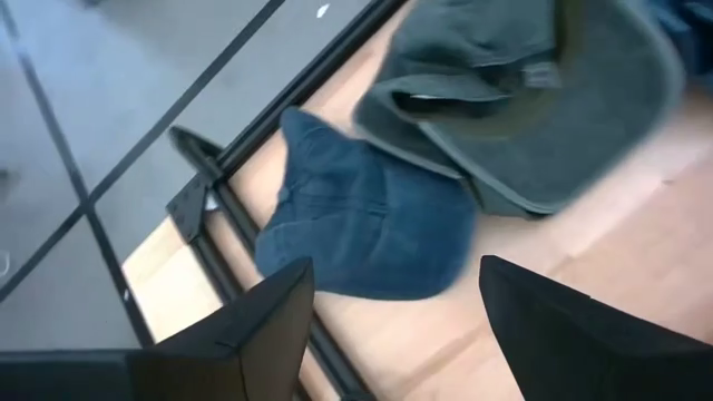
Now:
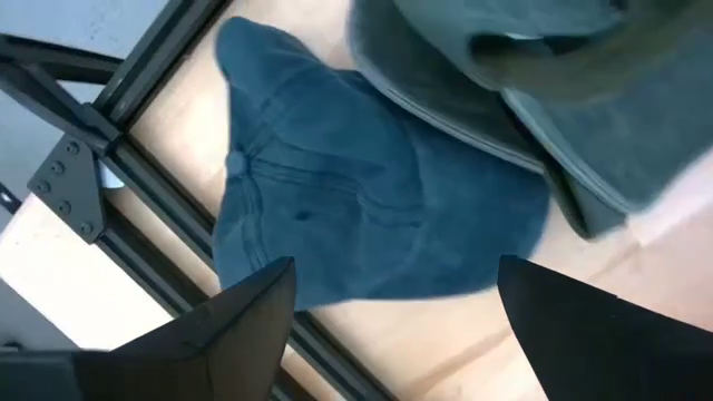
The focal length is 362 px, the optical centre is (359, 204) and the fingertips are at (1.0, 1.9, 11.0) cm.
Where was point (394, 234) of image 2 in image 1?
[368, 227]
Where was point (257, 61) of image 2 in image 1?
[301, 124]
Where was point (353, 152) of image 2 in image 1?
[348, 174]
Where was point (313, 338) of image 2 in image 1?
[320, 337]
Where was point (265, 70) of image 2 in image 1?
[304, 129]
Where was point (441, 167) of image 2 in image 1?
[400, 181]
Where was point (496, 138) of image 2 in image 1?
[430, 160]
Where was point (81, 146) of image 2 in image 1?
[200, 182]
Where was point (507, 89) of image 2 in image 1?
[421, 123]
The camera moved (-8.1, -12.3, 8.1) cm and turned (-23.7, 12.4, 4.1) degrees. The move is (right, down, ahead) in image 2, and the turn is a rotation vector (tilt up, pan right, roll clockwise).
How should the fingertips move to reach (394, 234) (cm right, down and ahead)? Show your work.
Match in image 1: (368, 227)
Lens distortion: small
Without the rotation = (368, 227) rotated by (23.7, -12.4, -4.1) degrees = (282, 72)
Disparity in y = 72 − 234 = -162 px
Pixels from centre = 72 − 204 = -132 px
Depth = (focal length × move down − pixels from centre × move ahead) / disparity = (362 × (-12.3) − (-132) × 8.1) / (-162) = (-4452.6 − (-1069.2)) / (-162) = -3383.4 / (-162) = 20.9 cm
Right of the camera = (x − centre x) × depth / focal length = (394 − 359) × 20.9 / 362 = 2.0 cm
Down from the camera = (y − centre y) × depth / focal length = (234 − 204) × 20.9 / 362 = 1.7 cm
From the fingertips = (right, down, depth) − fingertips = (2.0, 1.7, 20.9) − (1.0, 1.9, 11.0) = (1.0, -0.2, 9.9) cm
Would closing now pinch that exact spot? no
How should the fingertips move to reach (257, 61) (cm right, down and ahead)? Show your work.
Match in image 1: (301, 124)
Lens distortion: small
Without the rotation = (301, 124) rotated by (23.7, -12.4, -4.1) degrees = (179, -65)
Disparity in y = -65 − 61 = -126 px
Pixels from centre = -65 − 204 = -269 px
Depth = (focal length × move down − pixels from centre × move ahead) / disparity = (362 × (-12.3) − (-269) × 8.1) / (-126) = (-4452.6 − (-2178.9)) / (-126) = -2273.7 / (-126) = 18.0 cm
Right of the camera = (x − centre x) × depth / focal length = (257 − 359) × 18.0 / 362 = -5.1 cm
Down from the camera = (y − centre y) × depth / focal length = (61 − 204) × 18.0 / 362 = -7.1 cm
From the fingertips = (right, down, depth) − fingertips = (-5.1, -7.1, 18.0) − (1.0, 1.9, 11.0) = (-6.1, -9.0, 7.0) cm
Would closing now pinch that exact spot? no
